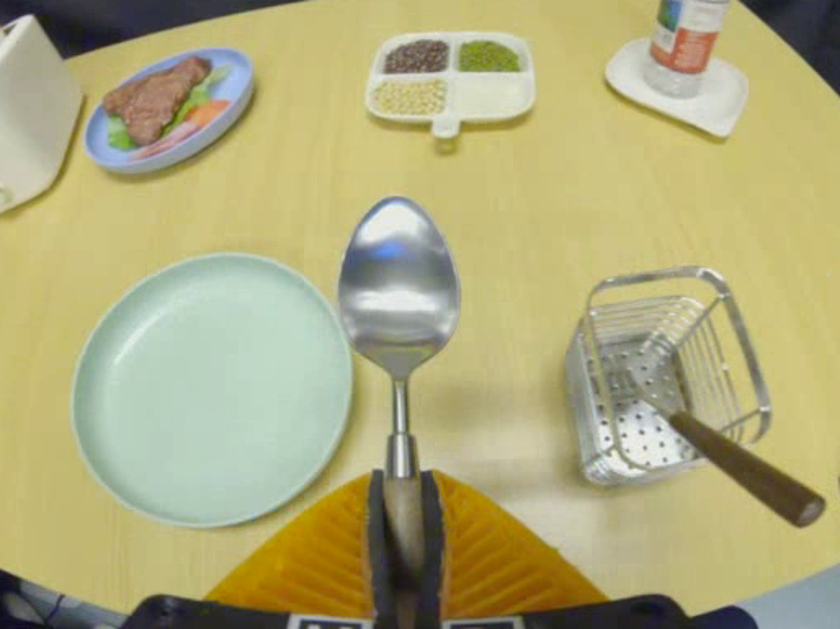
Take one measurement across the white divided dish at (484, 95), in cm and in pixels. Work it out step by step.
Physical span ≈ 16.4 cm
Opposite edges: (366, 84), (535, 84)
Span in pixels = 535 - 366 = 169 px
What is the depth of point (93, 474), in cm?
24.9
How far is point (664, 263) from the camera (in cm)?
35.0
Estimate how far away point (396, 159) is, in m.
0.448
